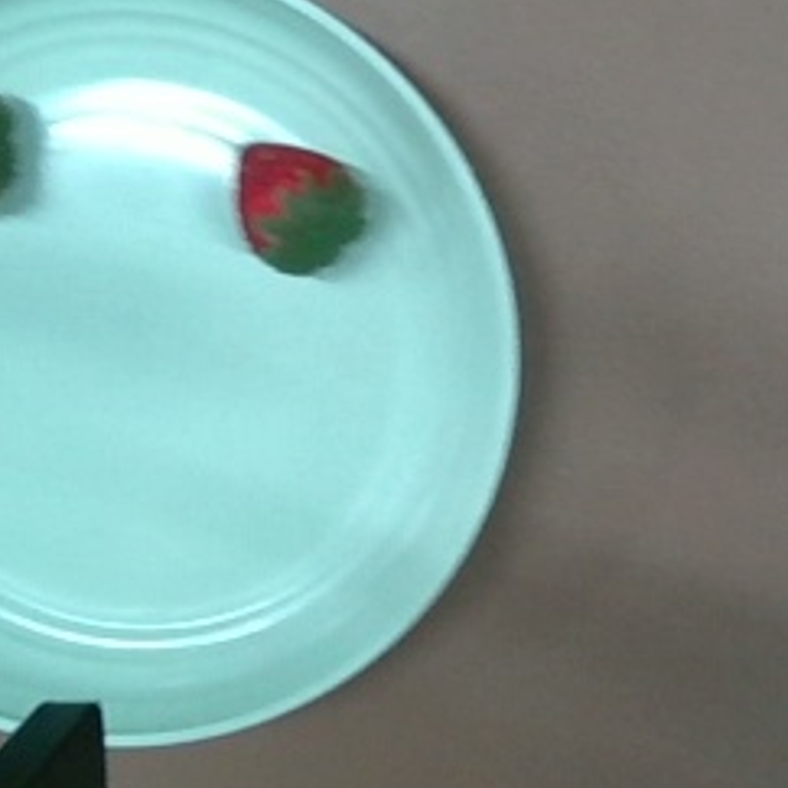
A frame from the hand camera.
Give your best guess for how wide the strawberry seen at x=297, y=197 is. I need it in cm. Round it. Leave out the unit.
3
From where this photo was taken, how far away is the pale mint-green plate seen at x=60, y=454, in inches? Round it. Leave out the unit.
13
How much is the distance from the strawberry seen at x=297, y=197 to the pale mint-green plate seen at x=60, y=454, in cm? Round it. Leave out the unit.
10
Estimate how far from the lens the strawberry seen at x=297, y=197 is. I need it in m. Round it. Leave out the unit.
0.30
